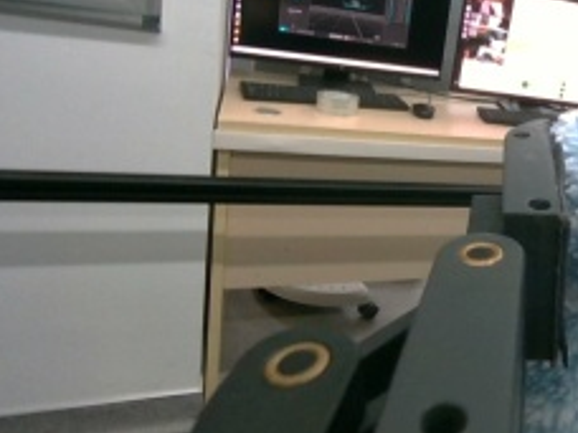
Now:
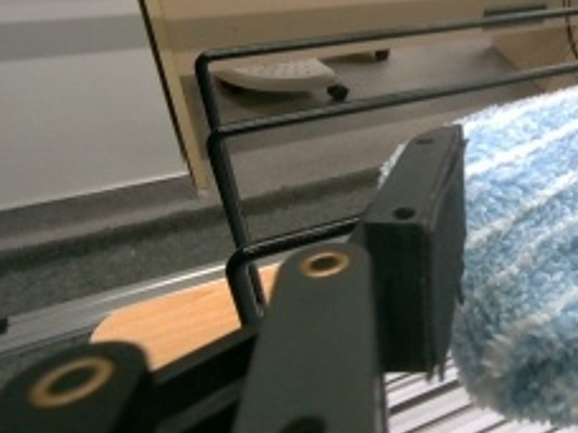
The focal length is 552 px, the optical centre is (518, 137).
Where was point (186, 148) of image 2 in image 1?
[207, 359]
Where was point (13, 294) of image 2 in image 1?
out of view
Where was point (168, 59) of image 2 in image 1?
[218, 272]
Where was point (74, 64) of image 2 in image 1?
[132, 272]
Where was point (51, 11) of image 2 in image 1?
[131, 223]
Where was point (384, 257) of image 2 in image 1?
on the gripper
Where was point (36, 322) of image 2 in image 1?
out of view
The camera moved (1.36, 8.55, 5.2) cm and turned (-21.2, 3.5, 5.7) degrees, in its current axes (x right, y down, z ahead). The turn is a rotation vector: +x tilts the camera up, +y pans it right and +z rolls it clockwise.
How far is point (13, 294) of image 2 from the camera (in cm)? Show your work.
Match in image 1: out of view, so can't triangulate
Estimated depth: about 109.0 cm
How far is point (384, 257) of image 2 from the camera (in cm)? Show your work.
Match in image 1: it moves with the camera, so can't triangulate
Estimated depth: about 7.3 cm
